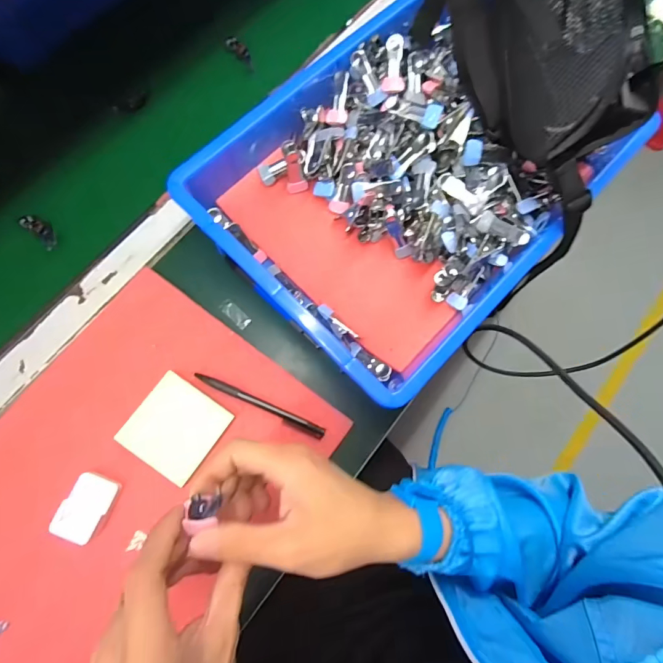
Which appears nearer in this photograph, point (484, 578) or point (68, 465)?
point (484, 578)

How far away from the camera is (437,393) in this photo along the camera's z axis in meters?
1.125

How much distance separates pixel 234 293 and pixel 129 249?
0.118 m

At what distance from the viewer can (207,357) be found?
1.355 feet

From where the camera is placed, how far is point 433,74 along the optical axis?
429mm

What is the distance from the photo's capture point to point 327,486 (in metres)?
0.269

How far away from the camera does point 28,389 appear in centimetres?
39.8

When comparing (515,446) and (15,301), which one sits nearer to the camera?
(15,301)

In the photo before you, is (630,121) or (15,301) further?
(15,301)

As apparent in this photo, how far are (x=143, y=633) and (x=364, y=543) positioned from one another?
12.9 centimetres

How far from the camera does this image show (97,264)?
1.421 feet

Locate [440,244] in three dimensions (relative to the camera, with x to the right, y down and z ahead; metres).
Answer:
(0.113, -0.090, 0.425)

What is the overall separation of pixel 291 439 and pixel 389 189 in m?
0.275

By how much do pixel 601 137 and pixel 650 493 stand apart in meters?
0.317

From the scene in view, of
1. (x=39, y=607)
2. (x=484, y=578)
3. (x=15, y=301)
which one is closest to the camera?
(x=484, y=578)

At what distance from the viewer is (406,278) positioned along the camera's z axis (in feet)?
1.452

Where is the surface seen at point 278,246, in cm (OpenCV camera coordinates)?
(-5.6, -9.1, 44.3)

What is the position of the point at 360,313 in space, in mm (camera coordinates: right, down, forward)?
(31, -19, 435)

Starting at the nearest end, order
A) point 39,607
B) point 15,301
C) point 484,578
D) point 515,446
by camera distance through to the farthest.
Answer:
point 484,578 → point 39,607 → point 15,301 → point 515,446

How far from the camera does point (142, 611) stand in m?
0.221

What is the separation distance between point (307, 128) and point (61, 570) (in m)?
0.479

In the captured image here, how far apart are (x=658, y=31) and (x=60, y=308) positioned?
32.55 inches

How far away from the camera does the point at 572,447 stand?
1.125 m
